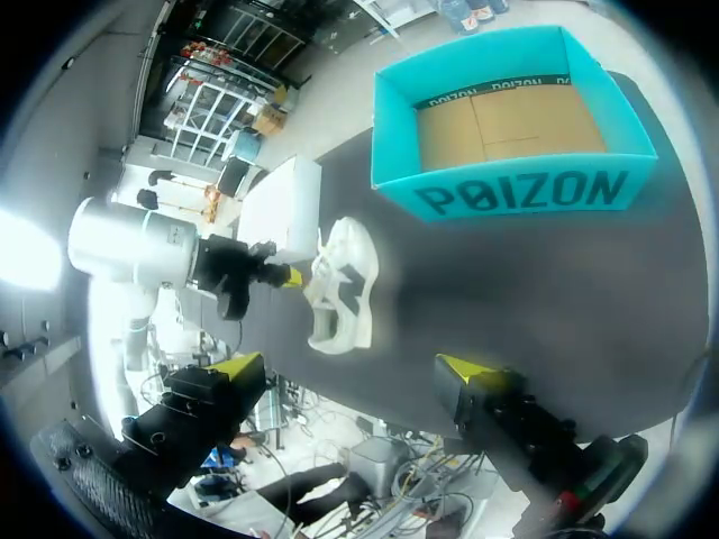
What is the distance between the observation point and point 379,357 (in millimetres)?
460

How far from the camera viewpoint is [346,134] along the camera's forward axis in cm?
182.4

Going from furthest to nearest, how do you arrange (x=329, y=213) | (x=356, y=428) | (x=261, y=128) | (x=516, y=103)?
(x=261, y=128) > (x=356, y=428) > (x=329, y=213) > (x=516, y=103)

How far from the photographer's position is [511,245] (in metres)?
0.313

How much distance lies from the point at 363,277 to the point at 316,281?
107 millimetres

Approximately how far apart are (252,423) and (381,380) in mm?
2079

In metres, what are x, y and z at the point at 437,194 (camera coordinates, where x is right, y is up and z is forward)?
(0.119, 0.106, 0.304)

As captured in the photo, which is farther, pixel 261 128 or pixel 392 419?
pixel 261 128

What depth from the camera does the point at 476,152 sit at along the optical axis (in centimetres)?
35.3

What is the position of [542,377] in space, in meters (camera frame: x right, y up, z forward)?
(0.288, -0.163, 0.246)

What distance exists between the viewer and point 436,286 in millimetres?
397

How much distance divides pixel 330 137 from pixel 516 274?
2133 mm

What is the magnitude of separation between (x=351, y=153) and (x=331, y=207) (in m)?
0.163

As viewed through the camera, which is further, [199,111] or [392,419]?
[199,111]

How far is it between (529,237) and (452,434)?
36.2 cm

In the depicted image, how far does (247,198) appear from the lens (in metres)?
0.822

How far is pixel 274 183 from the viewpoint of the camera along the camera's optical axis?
679 millimetres

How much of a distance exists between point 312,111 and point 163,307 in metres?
3.874

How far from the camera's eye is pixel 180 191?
11.921ft

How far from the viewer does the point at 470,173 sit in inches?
9.18

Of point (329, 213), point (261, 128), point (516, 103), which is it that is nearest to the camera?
point (516, 103)

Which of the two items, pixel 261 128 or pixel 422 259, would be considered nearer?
pixel 422 259

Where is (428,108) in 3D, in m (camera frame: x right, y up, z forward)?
(0.173, 0.367, 0.426)
